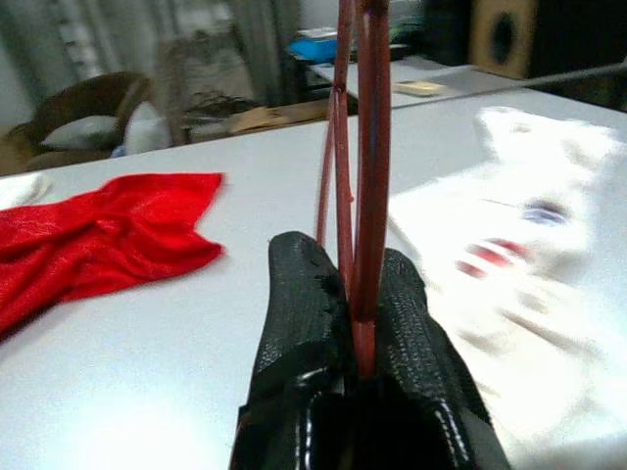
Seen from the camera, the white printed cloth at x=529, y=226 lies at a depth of 35.2 centimeters.
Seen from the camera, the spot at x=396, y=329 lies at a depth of 6.2 centimeters.
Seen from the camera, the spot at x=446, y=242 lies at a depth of 36.5 centimeters.
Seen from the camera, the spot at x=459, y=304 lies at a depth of 27.6 centimeters.
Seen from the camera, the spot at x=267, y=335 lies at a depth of 6.2 centimeters.
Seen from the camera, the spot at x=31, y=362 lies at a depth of 29.9 centimeters.
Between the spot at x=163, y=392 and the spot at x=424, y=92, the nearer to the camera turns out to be the spot at x=163, y=392.
